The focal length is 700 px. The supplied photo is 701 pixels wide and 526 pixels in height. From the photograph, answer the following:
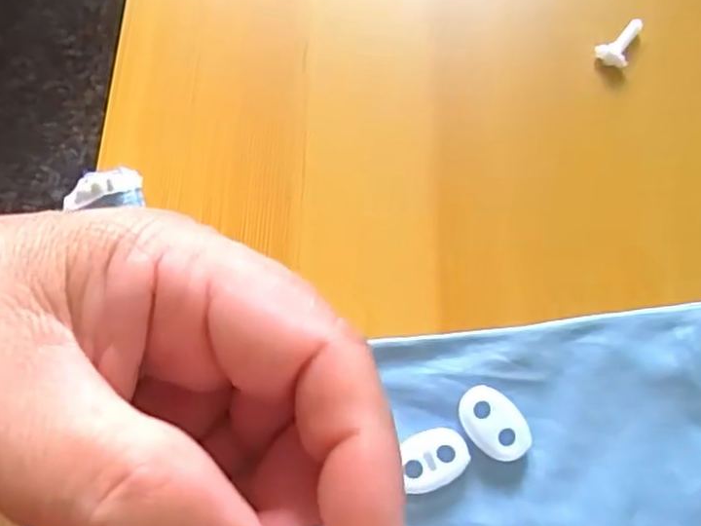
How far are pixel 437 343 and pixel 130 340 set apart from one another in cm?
10.8

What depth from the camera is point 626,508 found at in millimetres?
194

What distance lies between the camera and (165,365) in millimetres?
131

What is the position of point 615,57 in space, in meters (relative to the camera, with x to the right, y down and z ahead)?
(0.091, -0.070, 0.241)

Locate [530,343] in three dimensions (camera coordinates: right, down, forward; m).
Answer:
(0.053, 0.024, 0.207)

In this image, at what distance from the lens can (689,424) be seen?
20.0 centimetres

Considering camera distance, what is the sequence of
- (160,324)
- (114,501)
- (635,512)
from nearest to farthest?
(114,501), (160,324), (635,512)

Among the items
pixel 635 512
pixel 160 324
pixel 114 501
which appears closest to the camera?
pixel 114 501

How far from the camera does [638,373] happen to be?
205mm

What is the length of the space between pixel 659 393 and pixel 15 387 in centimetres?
17.1

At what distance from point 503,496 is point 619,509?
3.2cm

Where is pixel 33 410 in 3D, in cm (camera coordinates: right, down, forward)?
(-5.0, 2.3, 10.9)

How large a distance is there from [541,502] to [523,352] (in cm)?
4.2

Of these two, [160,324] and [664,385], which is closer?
[160,324]

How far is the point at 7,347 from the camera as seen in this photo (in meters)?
0.115

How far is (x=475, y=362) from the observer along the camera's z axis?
206 millimetres

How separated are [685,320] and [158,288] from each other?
15.8 centimetres

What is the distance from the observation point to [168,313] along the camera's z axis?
124 mm

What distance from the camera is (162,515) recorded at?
10.6cm

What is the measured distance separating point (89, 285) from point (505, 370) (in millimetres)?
126

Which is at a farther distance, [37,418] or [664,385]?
[664,385]

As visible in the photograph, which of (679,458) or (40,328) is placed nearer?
(40,328)

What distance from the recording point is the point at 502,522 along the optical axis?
194 mm
